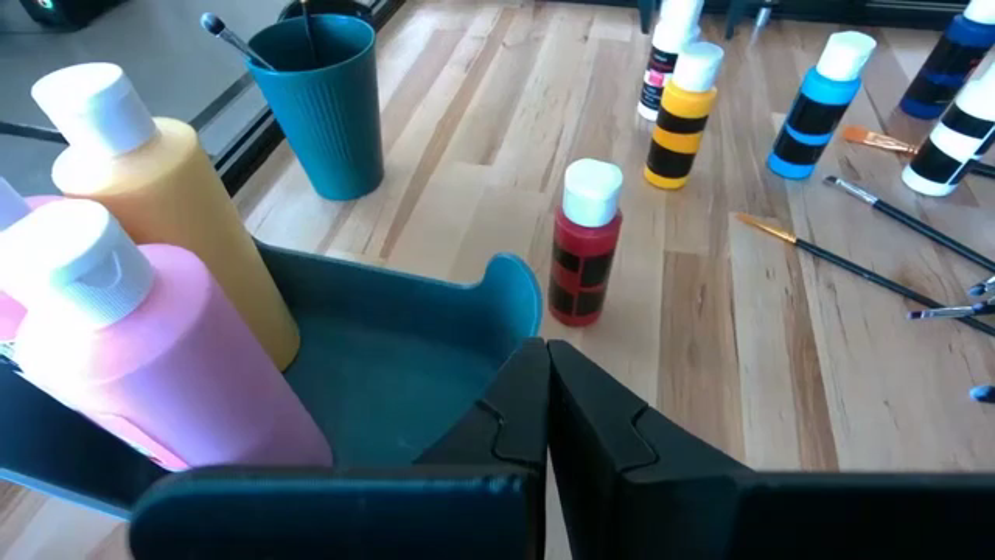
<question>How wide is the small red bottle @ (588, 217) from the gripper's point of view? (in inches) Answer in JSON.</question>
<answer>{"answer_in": 1.2}</answer>
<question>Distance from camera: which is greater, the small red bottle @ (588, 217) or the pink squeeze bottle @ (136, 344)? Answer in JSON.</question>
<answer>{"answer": "small red bottle"}</answer>
